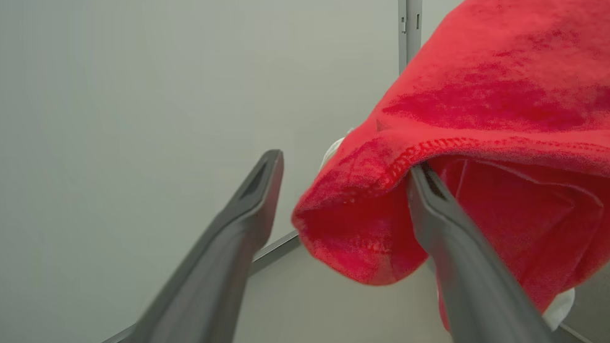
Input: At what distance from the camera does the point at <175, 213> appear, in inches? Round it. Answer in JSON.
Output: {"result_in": 22}
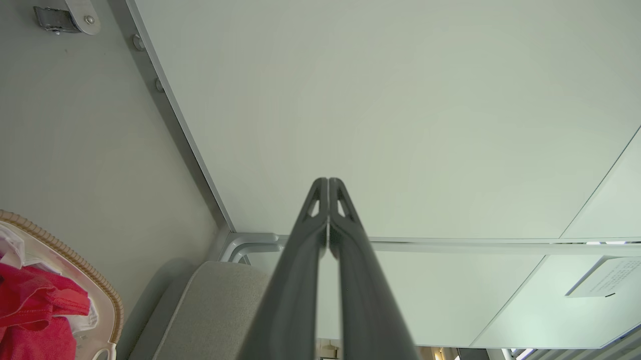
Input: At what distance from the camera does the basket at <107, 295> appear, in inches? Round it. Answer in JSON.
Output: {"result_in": 14}
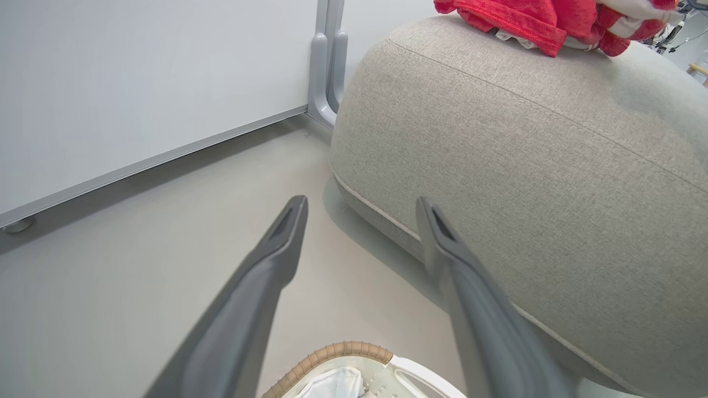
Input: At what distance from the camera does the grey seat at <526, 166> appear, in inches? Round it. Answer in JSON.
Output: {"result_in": 10}
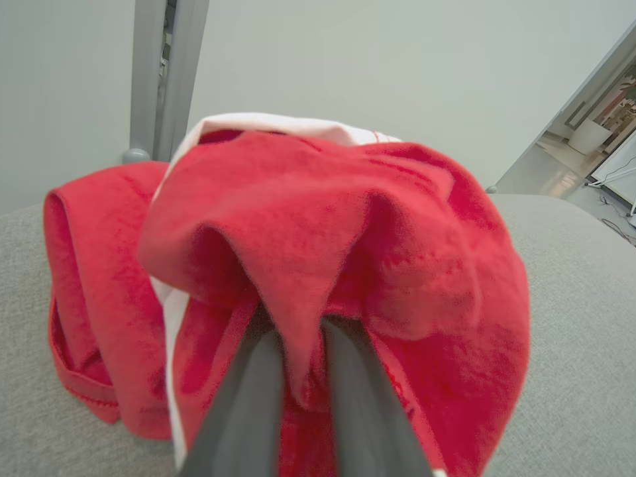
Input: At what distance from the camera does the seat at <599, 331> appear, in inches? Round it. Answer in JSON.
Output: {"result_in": 13}
